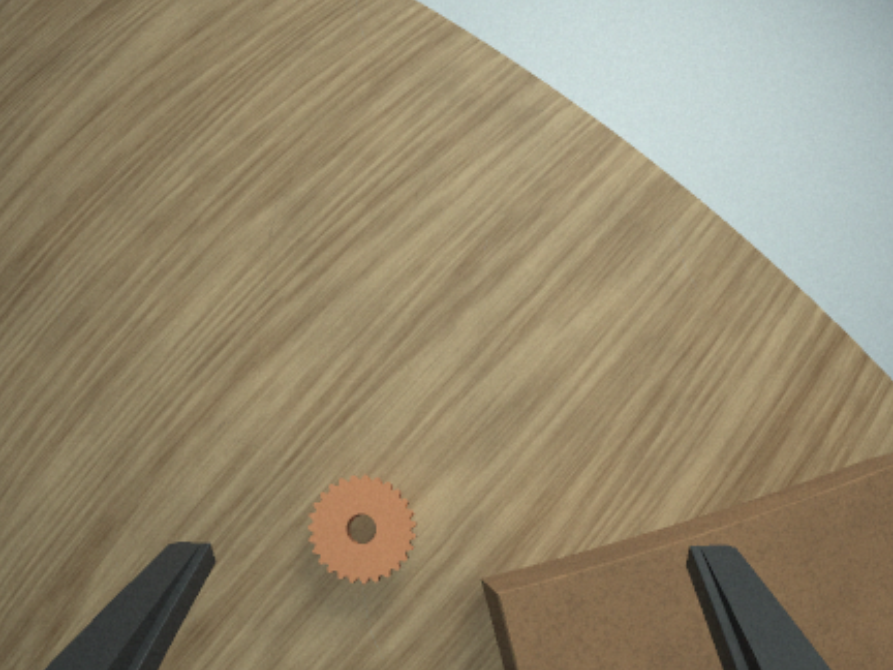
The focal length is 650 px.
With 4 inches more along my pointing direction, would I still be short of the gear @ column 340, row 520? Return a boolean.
true
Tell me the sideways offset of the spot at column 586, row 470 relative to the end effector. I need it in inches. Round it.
2 inches right
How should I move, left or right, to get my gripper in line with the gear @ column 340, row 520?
left
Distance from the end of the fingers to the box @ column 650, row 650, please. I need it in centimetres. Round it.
approximately 14 centimetres
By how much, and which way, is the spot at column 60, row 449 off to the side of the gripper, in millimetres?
220 millimetres left
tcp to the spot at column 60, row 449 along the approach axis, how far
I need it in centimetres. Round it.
approximately 16 centimetres
